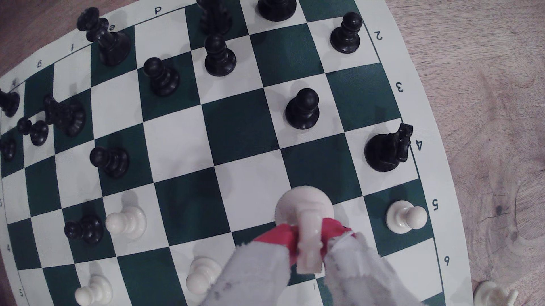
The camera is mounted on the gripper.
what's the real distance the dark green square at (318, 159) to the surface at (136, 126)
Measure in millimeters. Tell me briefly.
Somewhere around 108 mm.
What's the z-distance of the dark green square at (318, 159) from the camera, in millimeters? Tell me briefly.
Close to 192 mm.
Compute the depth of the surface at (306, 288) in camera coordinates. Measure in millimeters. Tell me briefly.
Somewhere near 180 mm.
